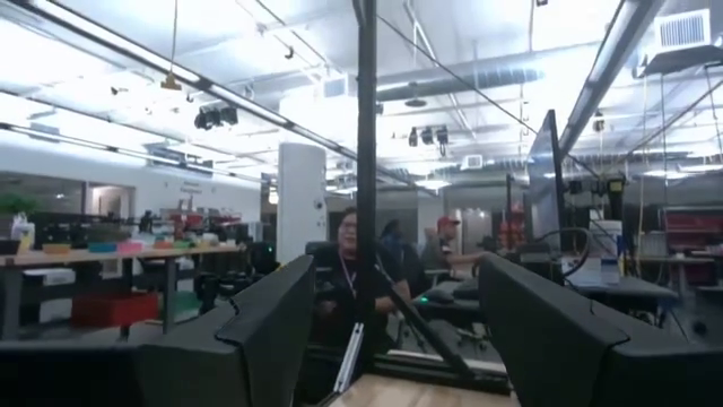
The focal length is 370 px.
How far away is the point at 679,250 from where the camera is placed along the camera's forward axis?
12.135 ft

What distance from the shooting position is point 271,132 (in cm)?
494.4

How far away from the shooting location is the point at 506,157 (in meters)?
4.790

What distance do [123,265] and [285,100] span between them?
258.9 cm

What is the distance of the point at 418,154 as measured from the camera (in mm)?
4767

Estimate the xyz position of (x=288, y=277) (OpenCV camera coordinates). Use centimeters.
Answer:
(-1.8, 1.7, 8.8)

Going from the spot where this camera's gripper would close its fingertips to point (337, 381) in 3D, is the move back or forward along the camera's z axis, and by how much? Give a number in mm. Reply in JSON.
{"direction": "forward", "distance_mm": 620}

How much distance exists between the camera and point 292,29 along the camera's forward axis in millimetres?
3482

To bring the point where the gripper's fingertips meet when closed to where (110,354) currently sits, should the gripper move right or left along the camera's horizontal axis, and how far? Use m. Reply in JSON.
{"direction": "left", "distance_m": 0.035}

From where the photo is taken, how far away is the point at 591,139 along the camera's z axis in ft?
14.347

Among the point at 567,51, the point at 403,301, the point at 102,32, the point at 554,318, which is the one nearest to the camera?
the point at 554,318

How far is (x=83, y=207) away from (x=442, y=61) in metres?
4.576

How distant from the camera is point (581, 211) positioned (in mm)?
1491

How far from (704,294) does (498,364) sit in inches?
148.26

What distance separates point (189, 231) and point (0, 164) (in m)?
2.561

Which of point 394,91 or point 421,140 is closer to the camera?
point 394,91

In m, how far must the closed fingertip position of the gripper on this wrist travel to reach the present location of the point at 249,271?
0.781

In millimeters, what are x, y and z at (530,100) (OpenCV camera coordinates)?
(1972, -1240, 4273)

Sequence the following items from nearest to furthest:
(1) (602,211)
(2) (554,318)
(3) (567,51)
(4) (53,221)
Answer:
(2) (554,318)
(1) (602,211)
(4) (53,221)
(3) (567,51)

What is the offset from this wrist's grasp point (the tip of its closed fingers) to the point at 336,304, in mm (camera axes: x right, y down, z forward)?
(-82, 252, 896)

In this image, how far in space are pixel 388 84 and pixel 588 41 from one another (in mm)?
1995

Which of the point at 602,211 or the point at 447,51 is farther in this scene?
the point at 447,51

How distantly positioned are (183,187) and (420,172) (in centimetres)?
325.6

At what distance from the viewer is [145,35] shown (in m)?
3.441

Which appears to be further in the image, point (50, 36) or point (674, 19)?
point (50, 36)

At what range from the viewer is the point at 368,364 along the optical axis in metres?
0.812

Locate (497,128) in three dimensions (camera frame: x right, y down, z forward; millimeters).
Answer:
(1735, -993, 4684)
